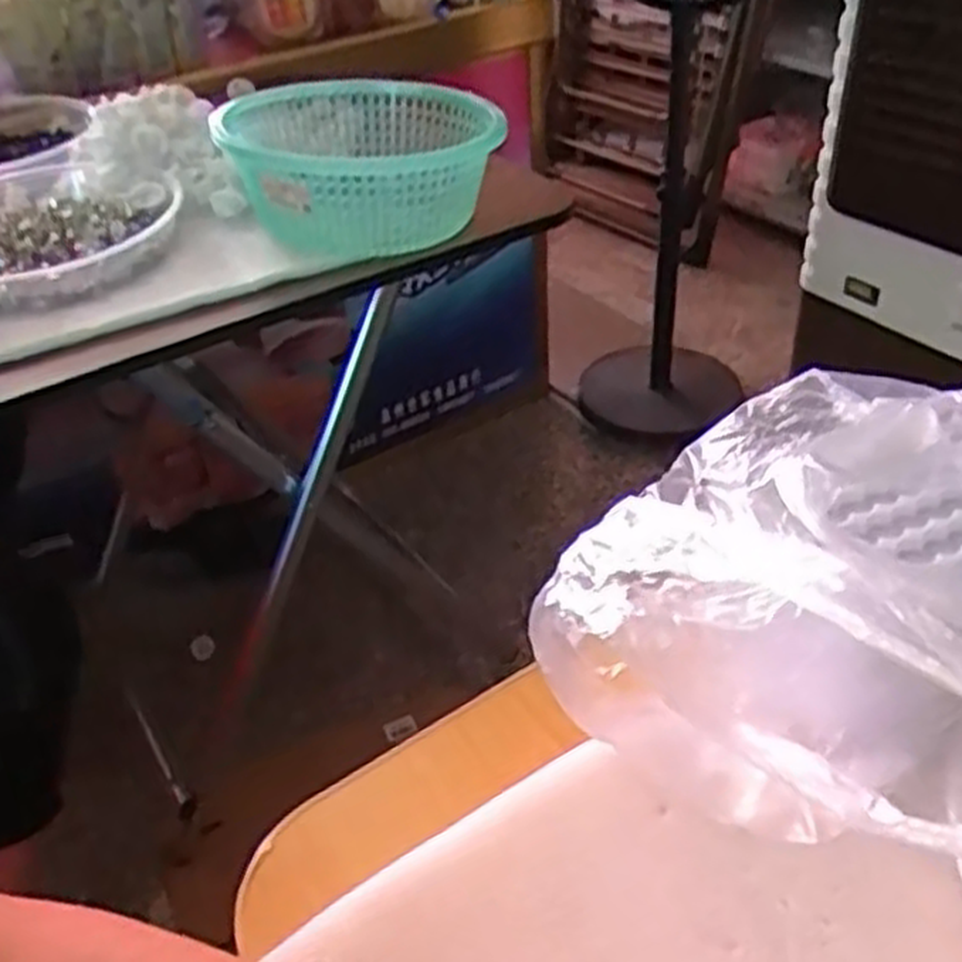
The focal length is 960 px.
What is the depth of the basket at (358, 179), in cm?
81.8
